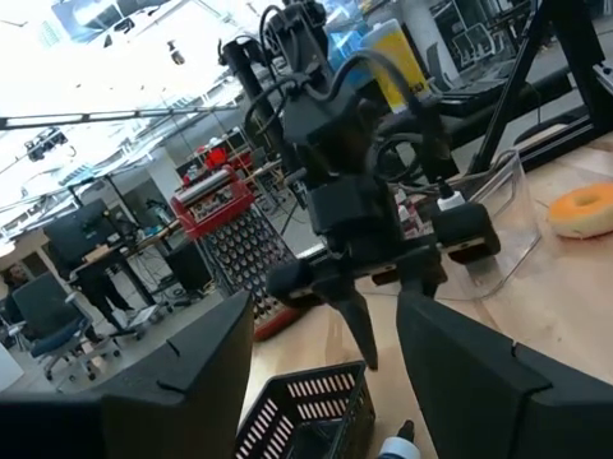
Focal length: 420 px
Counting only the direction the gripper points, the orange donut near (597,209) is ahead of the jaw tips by 12.3 inches.
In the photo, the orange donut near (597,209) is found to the right of the gripper.
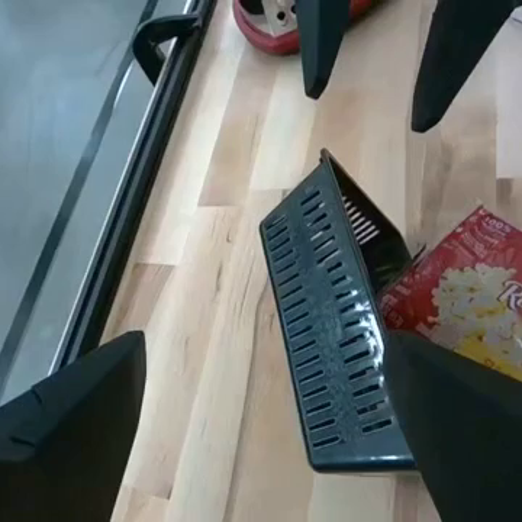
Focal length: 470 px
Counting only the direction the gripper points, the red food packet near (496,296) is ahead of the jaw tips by 4.9 inches.
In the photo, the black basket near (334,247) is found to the right of the gripper.
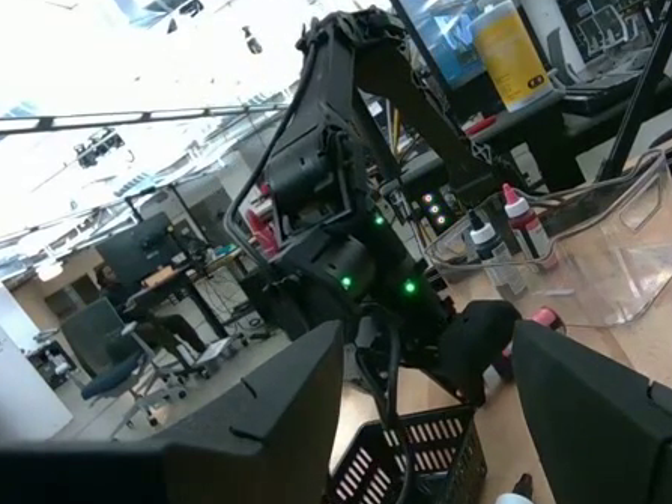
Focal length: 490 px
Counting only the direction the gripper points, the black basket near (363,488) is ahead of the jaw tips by 7.8 inches.
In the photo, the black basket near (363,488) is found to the left of the gripper.
